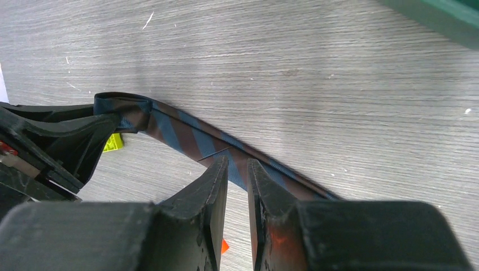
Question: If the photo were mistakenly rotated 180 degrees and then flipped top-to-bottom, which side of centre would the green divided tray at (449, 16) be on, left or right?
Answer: left

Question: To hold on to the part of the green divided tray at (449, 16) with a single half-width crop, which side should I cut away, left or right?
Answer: left

